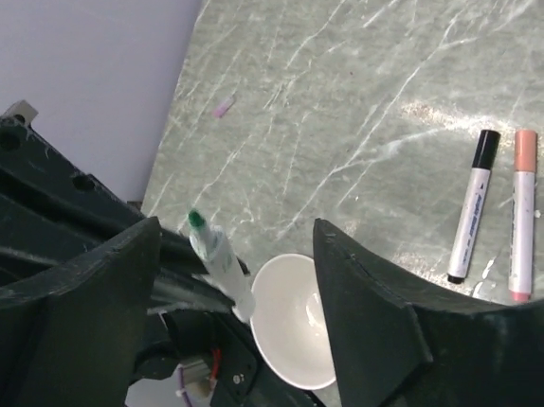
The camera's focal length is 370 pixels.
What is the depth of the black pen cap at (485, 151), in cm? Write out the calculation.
True span: about 3.0 cm
Endpoints: (481, 168), (491, 130)
Span in the image = sqrt((491 - 481)^2 + (168 - 130)^2) = 39 px
Depth = focal length * true span / span in the image = 370 * 3.0 / 39 = 28.5 cm
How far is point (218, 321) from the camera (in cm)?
48.7
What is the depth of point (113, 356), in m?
0.101
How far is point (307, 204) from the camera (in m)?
0.409
